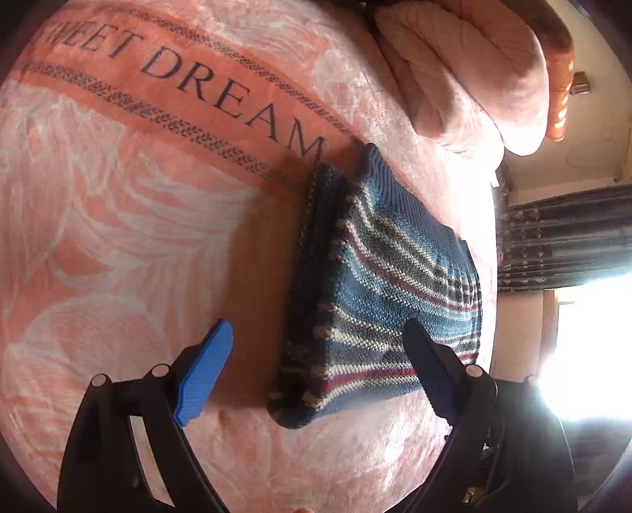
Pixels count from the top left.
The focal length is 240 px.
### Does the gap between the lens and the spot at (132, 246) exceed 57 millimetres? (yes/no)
yes

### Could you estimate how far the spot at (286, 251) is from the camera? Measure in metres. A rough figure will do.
0.20 metres

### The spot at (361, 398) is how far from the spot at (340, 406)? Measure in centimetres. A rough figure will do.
4 centimetres

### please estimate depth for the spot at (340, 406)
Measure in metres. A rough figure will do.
0.18 metres

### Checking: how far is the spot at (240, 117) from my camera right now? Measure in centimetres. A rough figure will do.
18 centimetres

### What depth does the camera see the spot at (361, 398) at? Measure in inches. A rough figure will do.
8 inches

